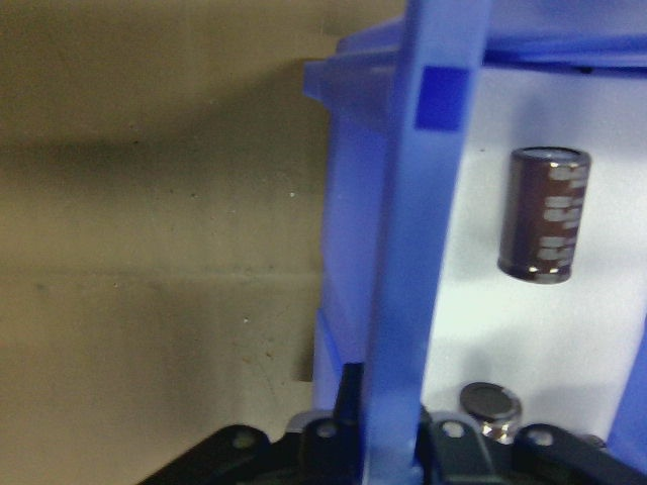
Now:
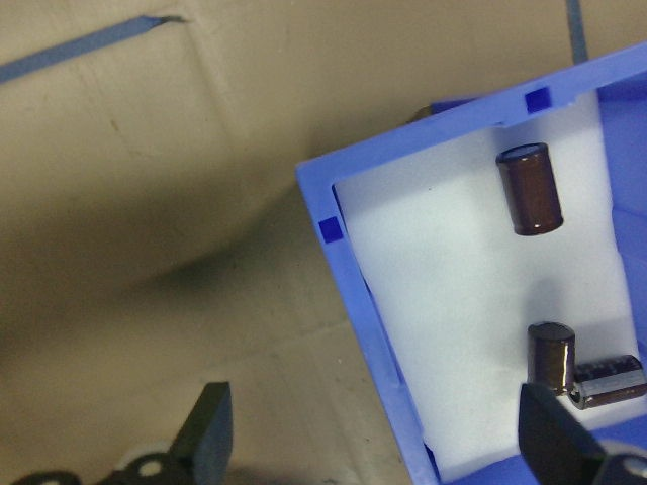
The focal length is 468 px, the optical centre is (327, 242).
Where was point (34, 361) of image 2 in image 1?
out of view
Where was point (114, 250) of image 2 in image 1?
out of view
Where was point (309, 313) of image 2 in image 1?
[225, 246]
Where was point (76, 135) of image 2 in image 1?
out of view
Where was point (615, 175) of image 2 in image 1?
out of view
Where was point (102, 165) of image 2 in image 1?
out of view
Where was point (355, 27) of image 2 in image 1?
out of view
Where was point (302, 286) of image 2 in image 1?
[227, 205]
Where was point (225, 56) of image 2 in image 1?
out of view
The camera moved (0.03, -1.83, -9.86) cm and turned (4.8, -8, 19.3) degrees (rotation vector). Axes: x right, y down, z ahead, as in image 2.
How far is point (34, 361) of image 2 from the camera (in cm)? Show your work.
Match in image 1: out of view, so can't triangulate
Estimated depth: about 34.0 cm
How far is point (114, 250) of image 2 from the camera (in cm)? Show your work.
Match in image 1: out of view, so can't triangulate
Estimated depth: about 32.2 cm
